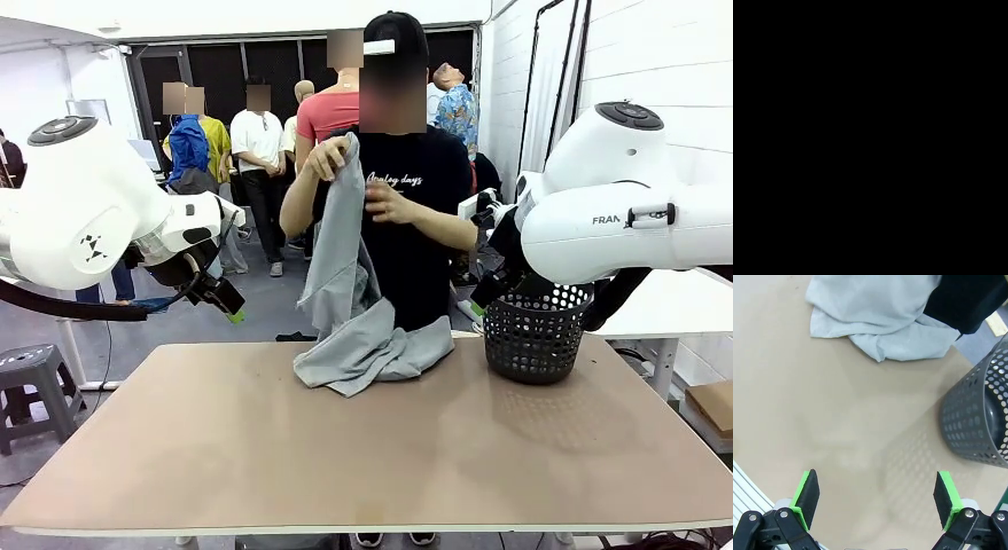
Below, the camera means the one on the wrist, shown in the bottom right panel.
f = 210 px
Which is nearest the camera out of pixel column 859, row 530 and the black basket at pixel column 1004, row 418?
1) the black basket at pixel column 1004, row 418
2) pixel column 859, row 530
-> 2
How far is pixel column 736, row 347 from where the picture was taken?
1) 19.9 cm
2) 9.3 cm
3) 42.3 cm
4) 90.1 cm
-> 3
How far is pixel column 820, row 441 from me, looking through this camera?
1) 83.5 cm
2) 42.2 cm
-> 2
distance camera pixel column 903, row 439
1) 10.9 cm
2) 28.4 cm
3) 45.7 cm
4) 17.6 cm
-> 3
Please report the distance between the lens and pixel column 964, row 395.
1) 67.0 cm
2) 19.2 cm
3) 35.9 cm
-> 3
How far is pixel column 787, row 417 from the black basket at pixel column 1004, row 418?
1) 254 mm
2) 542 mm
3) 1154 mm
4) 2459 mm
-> 2
